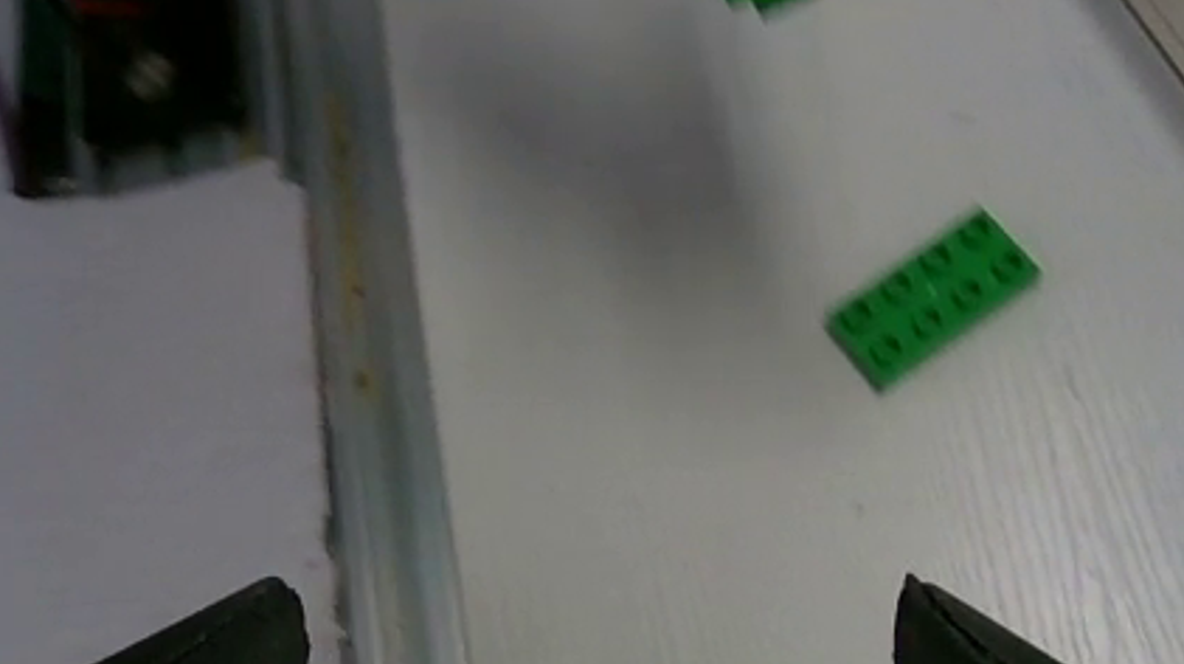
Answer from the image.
What width must the gripper clear to close on the small green brick at 971,271?
Options: 8.0 cm | 2.9 cm | 4.8 cm | 1.8 cm
=> 2.9 cm
What length does the small green brick at 971,271 have?
Options: 3.1 cm | 6.6 cm
=> 6.6 cm
Tell me how far into the scene the small green brick at 971,271 sits, measured from the camera.
Options: 17.9 cm | 4.4 cm | 36.0 cm | 8.9 cm
=> 36.0 cm
